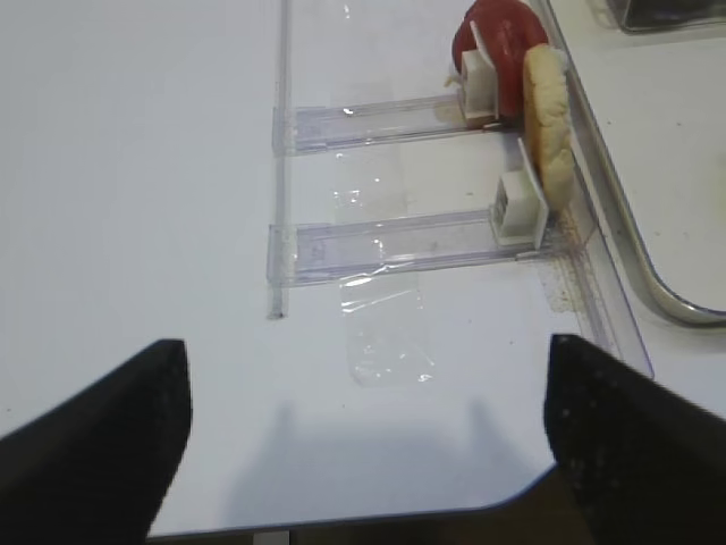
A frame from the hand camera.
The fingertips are six inches off the work surface.
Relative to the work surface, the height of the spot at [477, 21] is two inches.
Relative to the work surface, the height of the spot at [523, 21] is two inches.
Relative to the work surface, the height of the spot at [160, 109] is zero inches.
